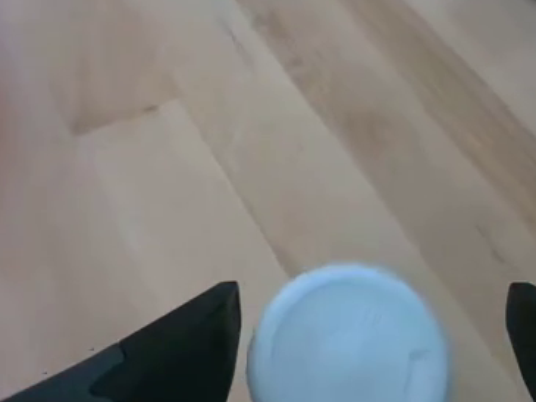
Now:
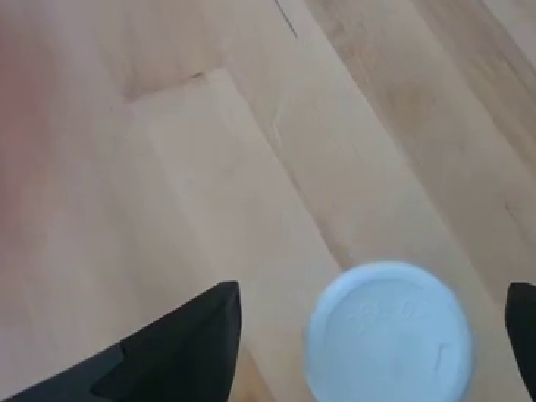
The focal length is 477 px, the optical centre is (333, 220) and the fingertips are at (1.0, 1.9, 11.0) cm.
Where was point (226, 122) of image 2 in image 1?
[179, 152]
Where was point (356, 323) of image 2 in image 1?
[314, 328]
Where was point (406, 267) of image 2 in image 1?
[370, 272]
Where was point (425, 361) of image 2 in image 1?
[397, 371]
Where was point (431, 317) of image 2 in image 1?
[400, 322]
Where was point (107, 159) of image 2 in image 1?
[49, 192]
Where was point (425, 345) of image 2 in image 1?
[395, 353]
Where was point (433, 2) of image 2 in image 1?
[390, 36]
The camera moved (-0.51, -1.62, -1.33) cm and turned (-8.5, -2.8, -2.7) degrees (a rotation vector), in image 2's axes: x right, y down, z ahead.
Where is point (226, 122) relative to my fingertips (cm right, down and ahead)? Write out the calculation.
Same point in image 1: (179, 152)
Lens distortion: small
With the camera's turn undone = (179, 152) rotated by (8.5, 2.8, 2.7) degrees = (205, 72)
Parallax in y = 72 - 122 = -50 px
Pixels from centre = 72 - 220 = -148 px
Depth = (focal length * move down - pixels from centre * move ahead) / parallax = (477 * (-1.62) - (-148) * (-1.33)) / (-50) = (-772.74 - 196.84) / (-50) = -969.58 / (-50) = 19.4 cm
Right of the camera = (x - centre x) * depth / focal length = (226 - 333) * 19.4 / 477 = -4.4 cm
Down from the camera = (y - centre y) * depth / focal length = (122 - 220) * 19.4 / 477 = -4.0 cm
Offset = (right, down, depth) - fingertips = (-4.4, -4.0, 19.4) - (1.0, 1.9, 11.0) = (-5.4, -5.9, 8.4) cm
Would the fingertips close on that exact spot? no
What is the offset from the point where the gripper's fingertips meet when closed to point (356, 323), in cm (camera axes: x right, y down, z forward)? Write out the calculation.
Same point in image 1: (314, 328)
Lens distortion: small
With the camera's turn undone = (314, 328) rotated by (8.5, 2.8, 2.7) degrees = (334, 255)
Parallax in y = 255 - 323 = -68 px
Pixels from centre = 255 - 220 = 35 px
Depth = (focal length * move down - pixels from centre * move ahead) / parallax = (477 * (-1.62) - 35 * (-1.33)) / (-68) = (-772.74 - (-46.55)) / (-68) = -726.19 / (-68) = 10.7 cm
Right of the camera = (x - centre x) * depth / focal length = (356 - 333) * 10.7 / 477 = 0.5 cm
Down from the camera = (y - centre y) * depth / focal length = (323 - 220) * 10.7 / 477 = 2.3 cm
Offset = (right, down, depth) - fingertips = (0.5, 2.3, 10.7) - (1.0, 1.9, 11.0) = (-0.5, 0.4, -0.3) cm
Would the fingertips close on that exact spot? yes
